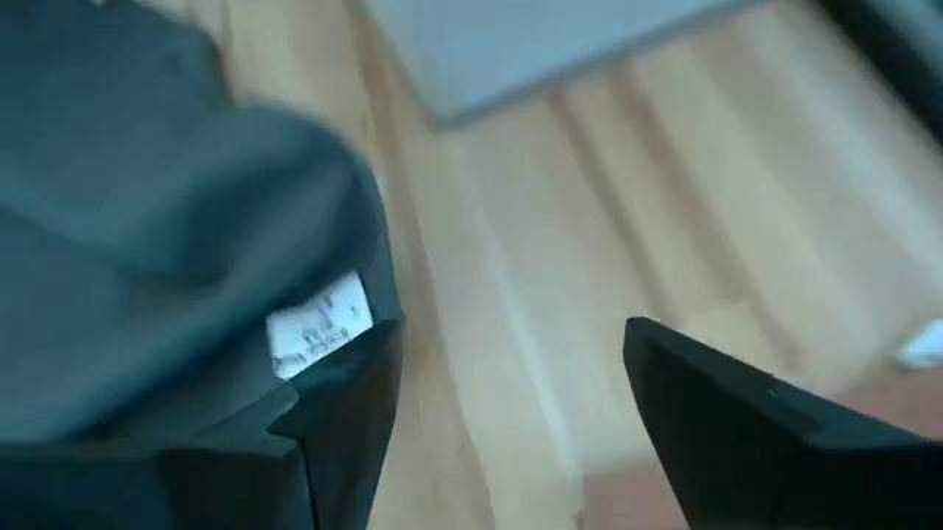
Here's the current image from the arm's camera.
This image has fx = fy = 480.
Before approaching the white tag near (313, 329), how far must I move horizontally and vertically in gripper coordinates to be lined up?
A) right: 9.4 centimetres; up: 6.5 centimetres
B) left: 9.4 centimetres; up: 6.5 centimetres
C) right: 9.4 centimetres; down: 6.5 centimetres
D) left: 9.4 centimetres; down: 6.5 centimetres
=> D) left: 9.4 centimetres; down: 6.5 centimetres
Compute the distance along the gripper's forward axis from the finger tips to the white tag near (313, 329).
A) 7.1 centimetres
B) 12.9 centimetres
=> B) 12.9 centimetres
